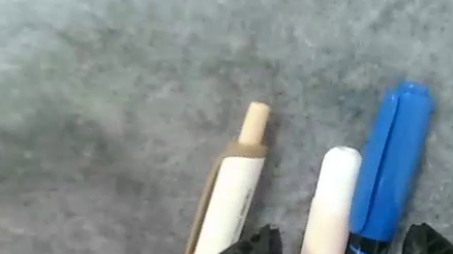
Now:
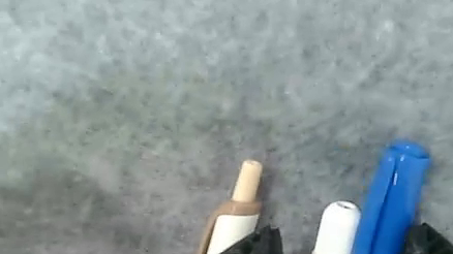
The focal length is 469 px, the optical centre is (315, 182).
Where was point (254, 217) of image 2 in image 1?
[261, 160]
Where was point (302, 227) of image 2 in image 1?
[308, 175]
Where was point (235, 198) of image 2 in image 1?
[241, 140]
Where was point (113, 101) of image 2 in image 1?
[119, 41]
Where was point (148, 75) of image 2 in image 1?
[156, 15]
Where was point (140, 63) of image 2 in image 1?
[148, 1]
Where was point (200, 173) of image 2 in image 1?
[205, 117]
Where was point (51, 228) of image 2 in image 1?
[51, 174]
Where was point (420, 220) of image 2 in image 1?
[428, 169]
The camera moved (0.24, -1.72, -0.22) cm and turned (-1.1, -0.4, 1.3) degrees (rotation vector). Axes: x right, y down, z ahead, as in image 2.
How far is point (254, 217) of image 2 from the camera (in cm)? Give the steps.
In image 1: (261, 160)
Lens distortion: small
Corrected for the turn = (261, 160) rotated by (1.1, 0.4, -1.3) degrees = (264, 152)
Parallax in y = 152 − 217 = -65 px
Pixels from centre = 152 − 182 = -30 px
Depth = (focal length × move down − pixels from centre × move ahead) / parallax = (469 × (-1.72) − (-30) × (-0.22)) / (-65) = (-806.68 − 6.6) / (-65) = -813.28 / (-65) = 12.5 cm
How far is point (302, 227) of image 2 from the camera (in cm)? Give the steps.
In image 1: (308, 175)
Lens distortion: small
Corrected for the turn = (308, 175) rotated by (1.1, 0.4, -1.3) degrees = (311, 166)
Parallax in y = 166 − 227 = -61 px
Pixels from centre = 166 − 182 = -16 px
Depth = (focal length × move down − pixels from centre × move ahead) / parallax = (469 × (-1.72) − (-16) × (-0.22)) / (-61) = (-806.68 − 3.52) / (-61) = -810.2 / (-61) = 13.3 cm
